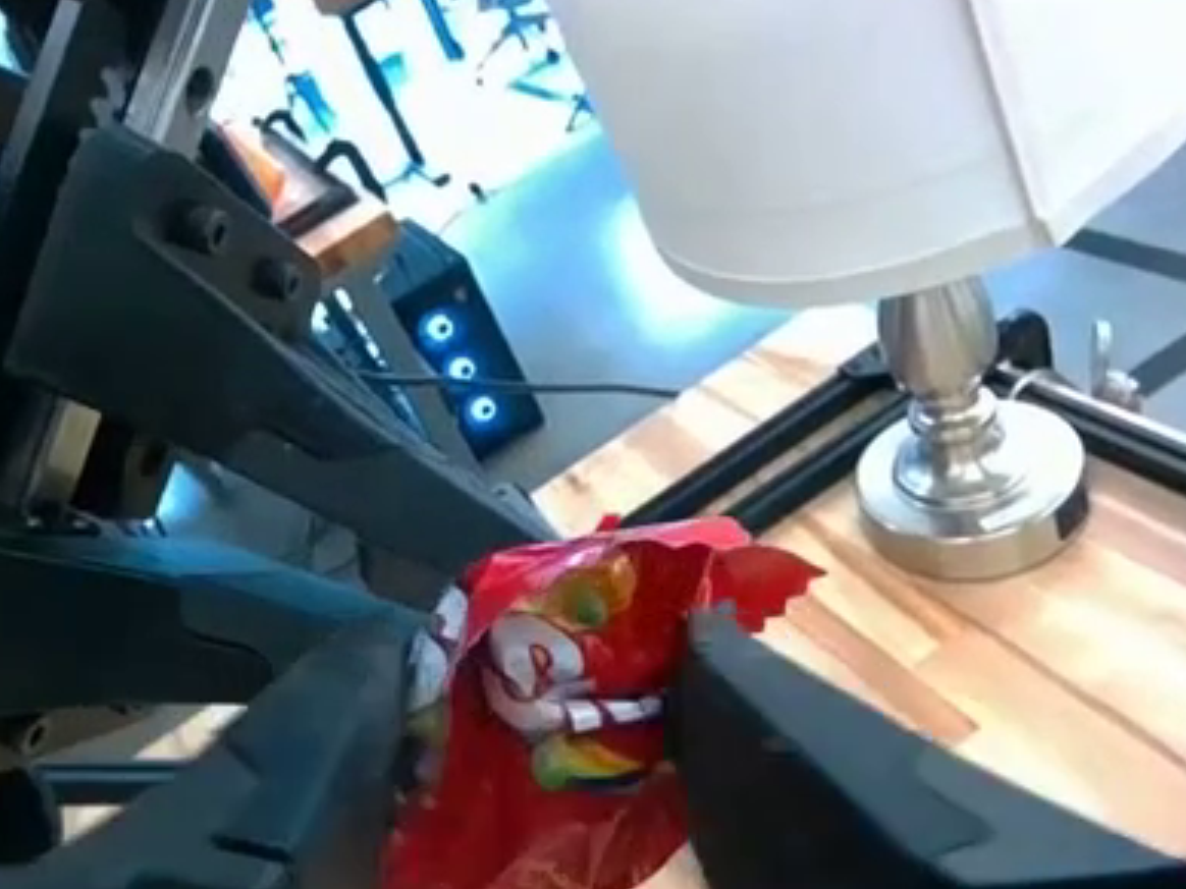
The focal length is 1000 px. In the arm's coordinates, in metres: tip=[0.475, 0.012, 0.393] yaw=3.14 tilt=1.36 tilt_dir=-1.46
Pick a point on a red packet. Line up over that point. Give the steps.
Red packet: at (557, 688)
Where the gripper would land: (560, 669)
Gap right in the picture ~ 0.001 m
Gap up in the picture ~ -0.008 m
Picture right, in the arm's axes = (cos(yaw), sin(yaw)) = (cos(3.14), sin(3.14)) = (-1.000, 0.002)
Picture up, in the arm's axes = (-sin(yaw), cos(yaw)) = (-0.002, -1.000)
Move = gap right * picture right + gap up * picture up = 0.001 * (-1.000, 0.002) + (-0.008) * (-0.002, -1.000) = (-0.001, 0.008) m
Goal = tip + move = (0.475, 0.012) + (-0.001, 0.008) = (0.474, 0.020) m
Distance to move = sqrt((-0.001)**2 + 0.008**2) = 0.008 m
Lined up already (within 0.02 m)? 0.008 < 0.02, so yes
